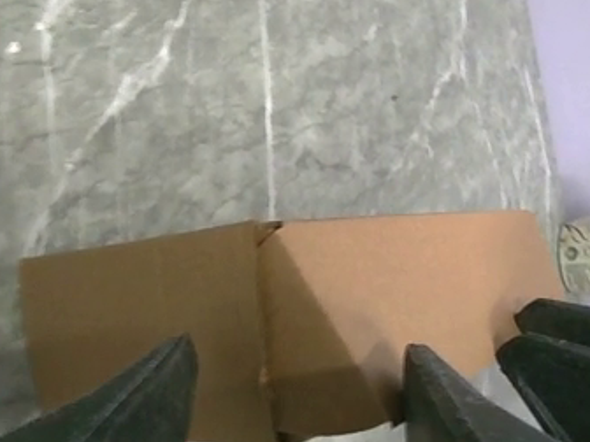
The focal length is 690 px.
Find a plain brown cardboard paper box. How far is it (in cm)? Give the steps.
Pixel: (302, 313)
Endpoints: (279, 224), (314, 435)
Apparent span = sqrt((314 - 279)**2 + (435 - 224)**2) = 214 px
Real span ~ 4.6 cm
Distance from the camera = focal length * real span / apparent span = 690 * 4.6 / 214 = 14.8 cm
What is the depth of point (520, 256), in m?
0.265
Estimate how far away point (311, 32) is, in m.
0.329
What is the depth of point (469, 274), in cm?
22.1
